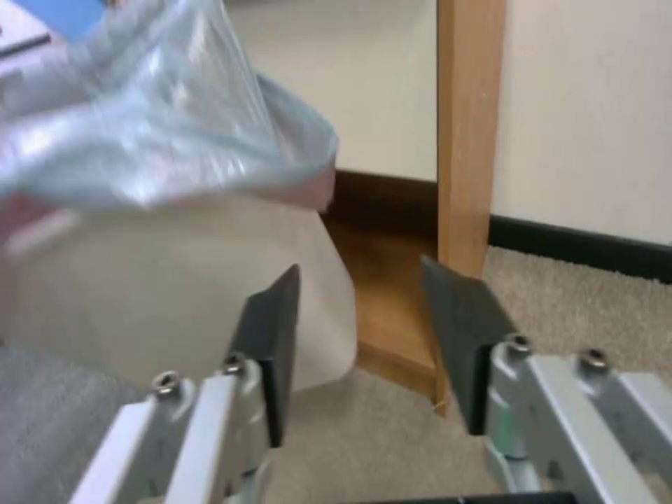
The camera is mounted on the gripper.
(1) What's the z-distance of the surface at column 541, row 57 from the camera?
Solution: It's roughly 0.51 meters from the lens.
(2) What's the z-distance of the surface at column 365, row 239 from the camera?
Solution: It's roughly 0.66 meters from the lens.
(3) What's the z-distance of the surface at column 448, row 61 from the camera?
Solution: It's roughly 0.28 meters from the lens.
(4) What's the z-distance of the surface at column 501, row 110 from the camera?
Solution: It's roughly 0.57 meters from the lens.
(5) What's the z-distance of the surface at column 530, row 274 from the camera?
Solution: It's roughly 0.62 meters from the lens.
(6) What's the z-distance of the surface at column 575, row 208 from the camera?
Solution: It's roughly 0.59 meters from the lens.
